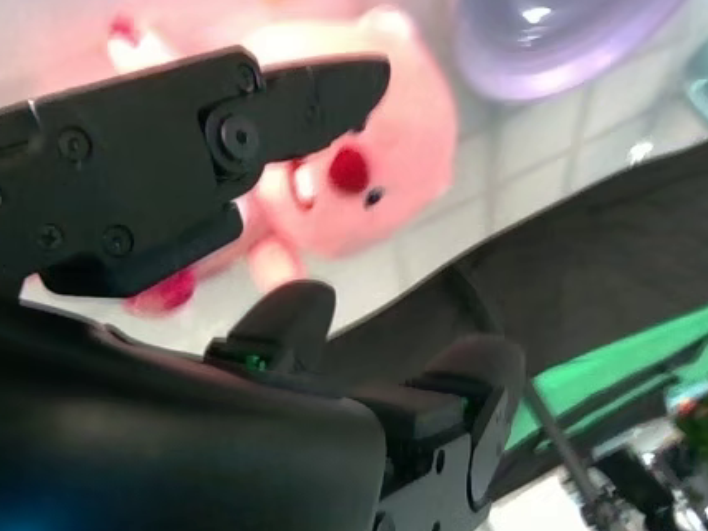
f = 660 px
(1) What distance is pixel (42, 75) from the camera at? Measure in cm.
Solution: Roughly 28.8cm
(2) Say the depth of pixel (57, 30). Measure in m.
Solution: Roughly 0.275m
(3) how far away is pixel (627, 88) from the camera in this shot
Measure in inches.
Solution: Roughly 21.5in
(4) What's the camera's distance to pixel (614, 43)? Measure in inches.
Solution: Roughly 17.8in
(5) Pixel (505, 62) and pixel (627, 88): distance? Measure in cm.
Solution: Roughly 19.8cm
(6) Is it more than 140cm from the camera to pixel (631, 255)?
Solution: No
